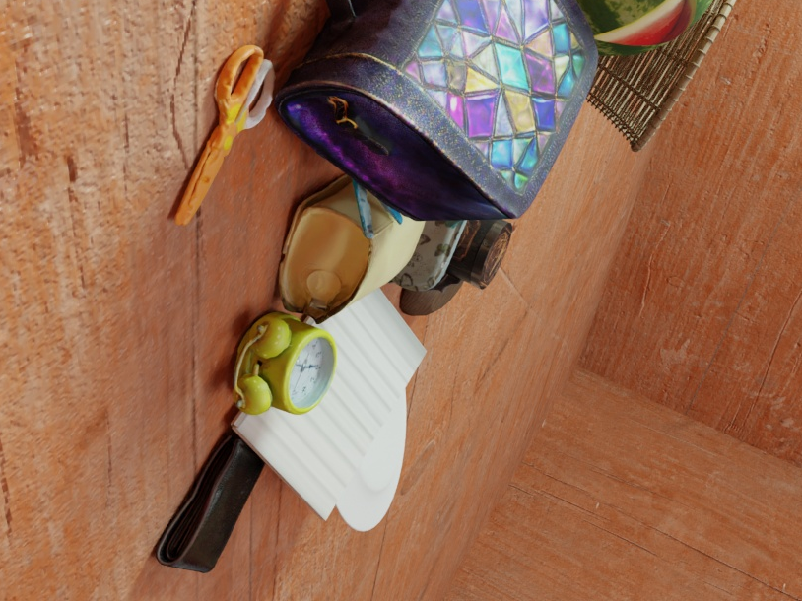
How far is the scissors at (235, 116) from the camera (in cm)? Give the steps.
Edges: (242, 46), (187, 224)
Real size across the line of sight ~ 12.2 cm
Apparent size = sqrt((242 - 187)**2 + (224 - 46)**2) = 186 px
Focal length ~ 900 px
Distance from the camera = focal length * real size / apparent size = 900 * 12.2 / 186 = 59.0 cm
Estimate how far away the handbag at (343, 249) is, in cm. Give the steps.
Edges: (370, 192), (299, 313)
Real size across the line of sight ~ 12.2 cm
Apparent size = sqrt((370 - 299)**2 + (313 - 192)**2) = 140 px
Distance from the camera = focal length * real size / apparent size = 900 * 12.2 / 140 = 78.4 cm
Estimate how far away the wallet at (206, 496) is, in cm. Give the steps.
Edges: (247, 444), (173, 567)
Real size across the line of sight ~ 12.9 cm
Apparent size = sqrt((247 - 173)**2 + (567 - 444)**2) = 144 px
Distance from the camera = focal length * real size / apparent size = 900 * 12.9 / 144 = 80.6 cm
